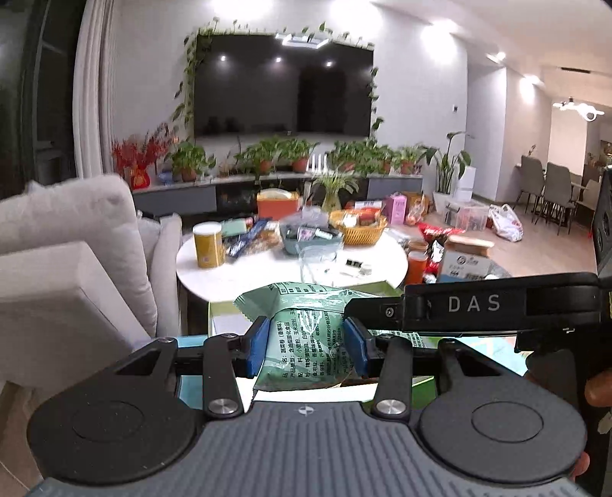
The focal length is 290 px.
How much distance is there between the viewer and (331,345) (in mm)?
139

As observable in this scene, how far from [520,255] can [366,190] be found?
1.591m

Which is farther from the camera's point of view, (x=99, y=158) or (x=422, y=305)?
(x=99, y=158)

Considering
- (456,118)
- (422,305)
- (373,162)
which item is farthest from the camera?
(456,118)

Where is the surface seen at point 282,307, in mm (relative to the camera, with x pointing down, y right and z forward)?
(26, -12, 145)

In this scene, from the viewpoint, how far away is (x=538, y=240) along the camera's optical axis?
8.016 ft

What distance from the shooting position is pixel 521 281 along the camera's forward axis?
0.240 feet

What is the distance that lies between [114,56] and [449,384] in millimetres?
2700

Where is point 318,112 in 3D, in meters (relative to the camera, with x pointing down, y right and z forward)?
(-1.283, 0.113, 2.324)

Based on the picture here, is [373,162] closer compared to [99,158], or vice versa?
[99,158]

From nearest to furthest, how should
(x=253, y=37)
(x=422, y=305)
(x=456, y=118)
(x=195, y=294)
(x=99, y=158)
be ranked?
(x=422, y=305)
(x=195, y=294)
(x=99, y=158)
(x=253, y=37)
(x=456, y=118)

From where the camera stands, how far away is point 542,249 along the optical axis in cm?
222.8

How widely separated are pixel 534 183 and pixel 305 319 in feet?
14.772

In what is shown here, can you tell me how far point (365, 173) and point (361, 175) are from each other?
5.5cm

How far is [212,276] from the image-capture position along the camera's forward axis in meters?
0.776

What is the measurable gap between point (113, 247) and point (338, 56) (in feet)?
8.512

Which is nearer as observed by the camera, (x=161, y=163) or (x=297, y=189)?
(x=161, y=163)

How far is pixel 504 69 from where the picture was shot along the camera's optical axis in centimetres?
280.1

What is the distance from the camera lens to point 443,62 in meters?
2.504

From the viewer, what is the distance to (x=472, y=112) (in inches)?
124.49

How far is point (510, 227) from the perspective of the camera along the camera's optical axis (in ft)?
7.804

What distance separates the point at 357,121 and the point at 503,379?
9.134ft

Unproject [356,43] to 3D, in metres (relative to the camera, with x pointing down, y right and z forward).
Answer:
(-2.020, 0.479, 2.140)
